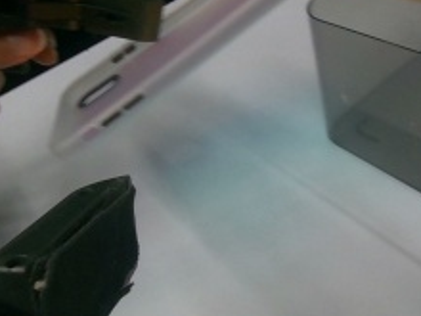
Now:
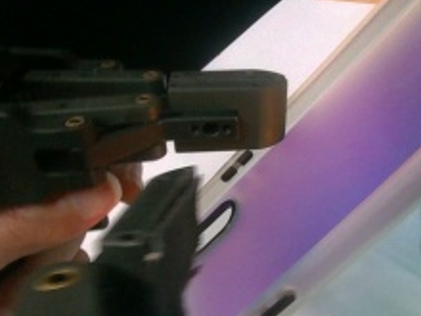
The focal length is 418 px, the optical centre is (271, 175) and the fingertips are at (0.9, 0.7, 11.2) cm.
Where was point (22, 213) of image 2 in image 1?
out of view
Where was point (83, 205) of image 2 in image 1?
[16, 46]
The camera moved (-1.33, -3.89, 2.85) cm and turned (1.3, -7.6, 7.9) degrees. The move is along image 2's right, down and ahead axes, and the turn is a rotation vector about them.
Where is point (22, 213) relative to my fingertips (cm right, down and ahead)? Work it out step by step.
Match in image 1: out of view, so can't triangulate
Depth by eye: about 10.3 cm
Right of the camera = (x - centre x) * depth / focal length = (22 - 271) * 10.3 / 418 = -6.1 cm
Down from the camera = (y - centre y) * depth / focal length = (213 - 175) * 10.3 / 418 = 0.9 cm
Offset = (right, down, depth) - fingertips = (-6.1, 0.9, 10.3) - (0.9, 0.7, 11.2) = (-7.0, 0.2, -0.9) cm
Is that point where the fingertips would close? no
